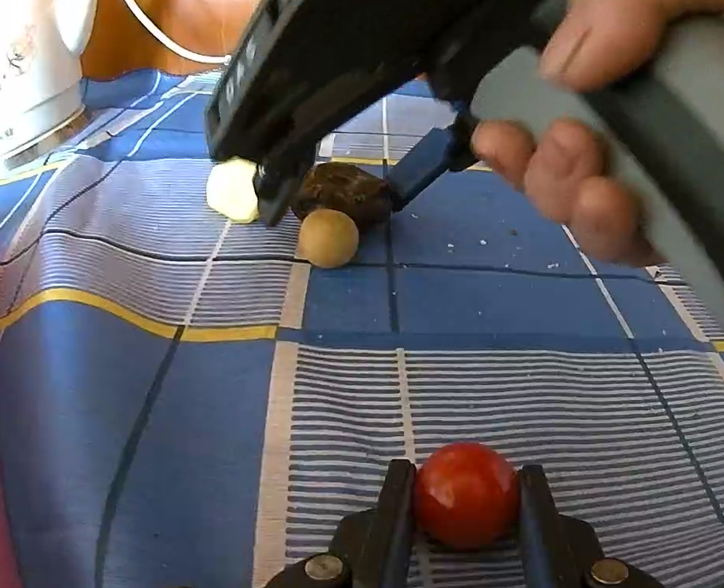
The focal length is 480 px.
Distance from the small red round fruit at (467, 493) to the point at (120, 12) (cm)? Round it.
56 cm
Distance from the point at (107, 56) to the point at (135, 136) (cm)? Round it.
24 cm
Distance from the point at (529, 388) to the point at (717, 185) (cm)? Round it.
10 cm
